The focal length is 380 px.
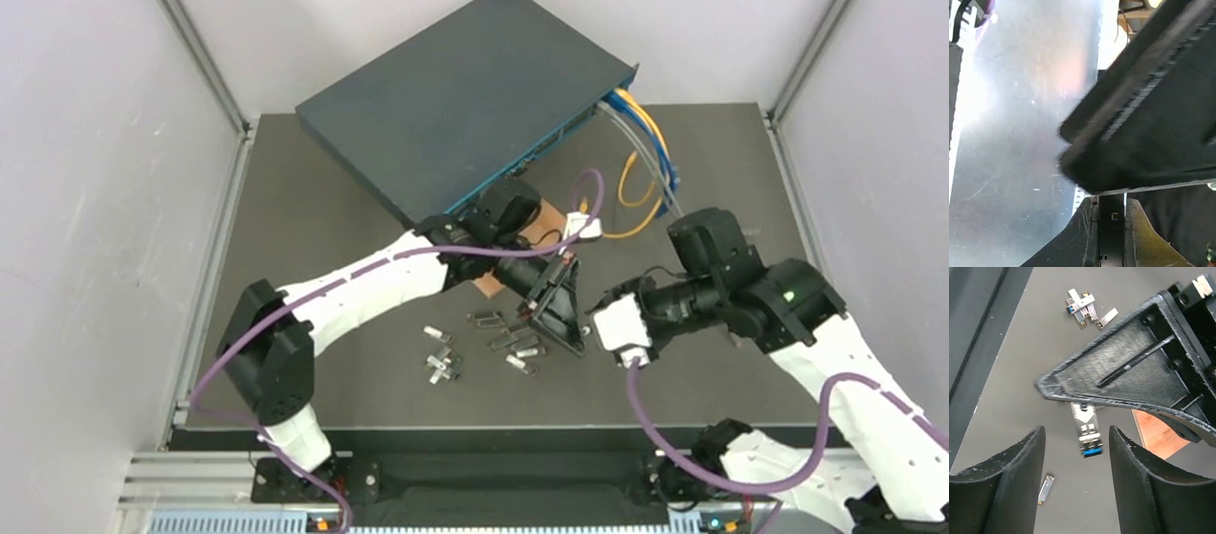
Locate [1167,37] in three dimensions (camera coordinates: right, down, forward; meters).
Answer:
(0.019, -0.021, 0.085)

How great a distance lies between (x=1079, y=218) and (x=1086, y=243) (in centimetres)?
2.1

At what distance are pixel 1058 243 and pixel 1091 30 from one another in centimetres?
72.9

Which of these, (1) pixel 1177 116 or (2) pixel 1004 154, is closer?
(1) pixel 1177 116

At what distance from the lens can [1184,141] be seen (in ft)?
0.296

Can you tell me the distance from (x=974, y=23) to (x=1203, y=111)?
40.5 centimetres

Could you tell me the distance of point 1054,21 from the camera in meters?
0.636

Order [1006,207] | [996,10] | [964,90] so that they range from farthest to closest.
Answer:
[1006,207] > [996,10] > [964,90]

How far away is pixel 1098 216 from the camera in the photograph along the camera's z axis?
0.382ft

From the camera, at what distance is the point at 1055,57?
2.116 feet

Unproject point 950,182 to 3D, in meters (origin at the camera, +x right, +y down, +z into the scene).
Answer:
(-0.143, 0.053, 0.417)

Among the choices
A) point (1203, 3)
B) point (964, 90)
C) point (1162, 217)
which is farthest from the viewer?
point (1162, 217)

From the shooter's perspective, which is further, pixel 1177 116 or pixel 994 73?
pixel 994 73

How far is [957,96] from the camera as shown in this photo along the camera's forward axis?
419mm

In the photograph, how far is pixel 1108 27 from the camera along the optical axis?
88.0 centimetres

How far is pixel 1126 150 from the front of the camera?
0.298ft

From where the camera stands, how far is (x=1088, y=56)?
78.1 cm

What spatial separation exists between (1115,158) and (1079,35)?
26.18 inches

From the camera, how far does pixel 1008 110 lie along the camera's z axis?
0.520 meters

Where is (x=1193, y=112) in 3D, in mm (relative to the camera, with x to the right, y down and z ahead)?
(26, -5, 88)

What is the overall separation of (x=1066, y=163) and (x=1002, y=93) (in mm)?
430

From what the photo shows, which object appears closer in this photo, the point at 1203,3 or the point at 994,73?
the point at 1203,3

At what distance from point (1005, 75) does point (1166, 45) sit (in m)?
0.445
